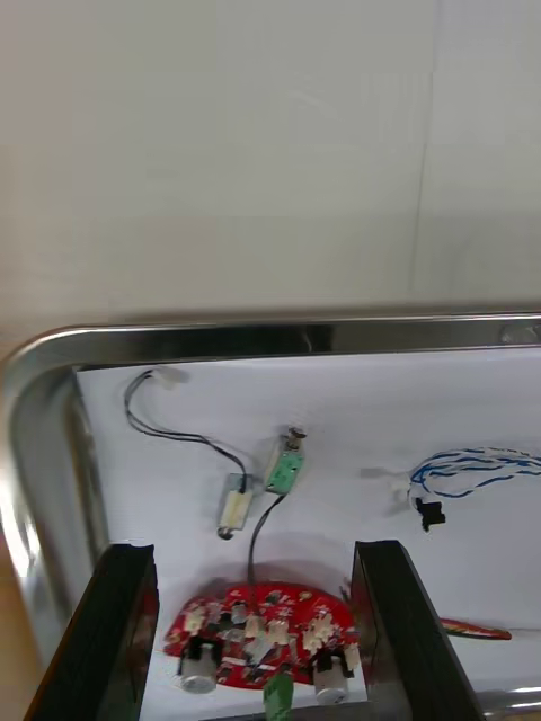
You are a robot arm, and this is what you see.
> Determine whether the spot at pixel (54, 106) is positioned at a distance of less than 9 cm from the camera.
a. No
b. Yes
a
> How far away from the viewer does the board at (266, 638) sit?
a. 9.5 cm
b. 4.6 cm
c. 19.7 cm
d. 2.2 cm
c
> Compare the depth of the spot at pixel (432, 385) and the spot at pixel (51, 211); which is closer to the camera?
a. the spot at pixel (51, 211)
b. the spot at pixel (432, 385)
a
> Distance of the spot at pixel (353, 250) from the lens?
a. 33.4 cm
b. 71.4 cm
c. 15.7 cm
c
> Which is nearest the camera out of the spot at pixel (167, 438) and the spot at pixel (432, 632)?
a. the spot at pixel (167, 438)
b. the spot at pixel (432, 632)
b
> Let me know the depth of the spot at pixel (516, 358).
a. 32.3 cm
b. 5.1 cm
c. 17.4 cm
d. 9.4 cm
c
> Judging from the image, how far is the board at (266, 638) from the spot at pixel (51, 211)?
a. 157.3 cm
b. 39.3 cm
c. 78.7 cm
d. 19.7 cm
d
